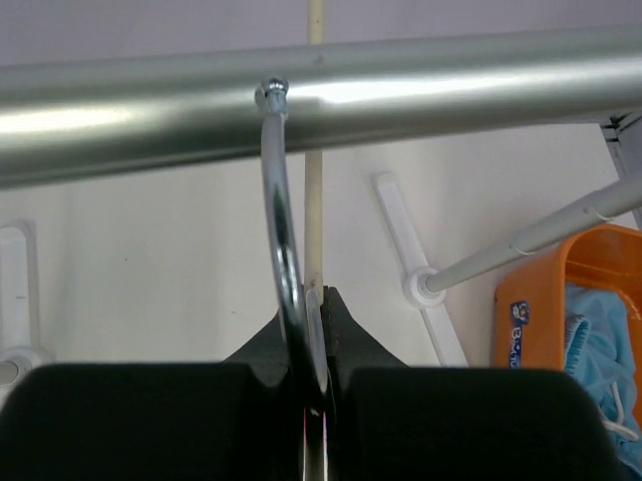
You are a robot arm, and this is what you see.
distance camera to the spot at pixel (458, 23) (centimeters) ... 48
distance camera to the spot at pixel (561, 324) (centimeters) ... 42
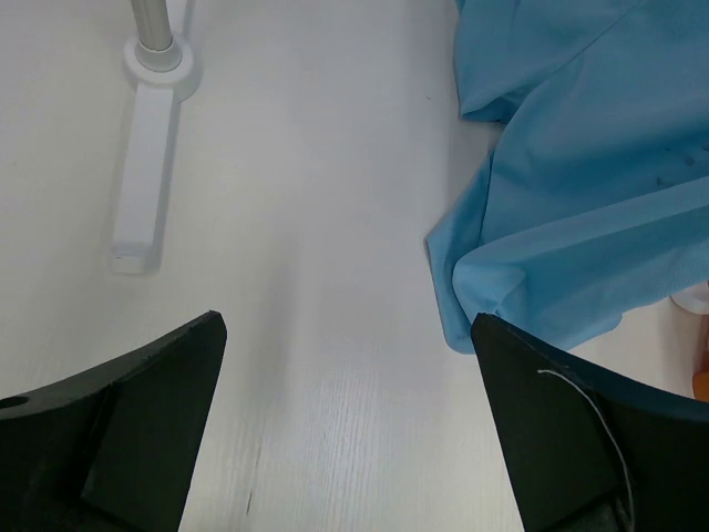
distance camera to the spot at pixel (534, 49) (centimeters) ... 35
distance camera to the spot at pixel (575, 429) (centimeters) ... 8
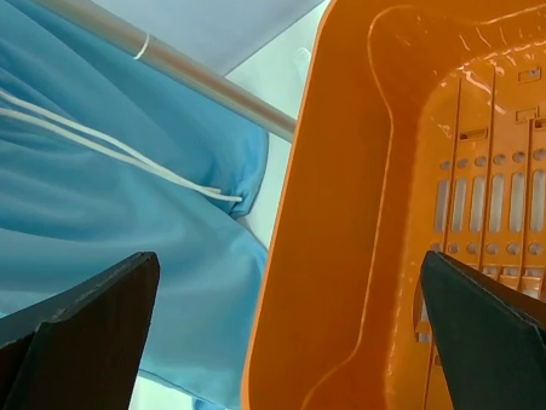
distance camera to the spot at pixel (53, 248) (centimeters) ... 41
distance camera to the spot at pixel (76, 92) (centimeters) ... 51
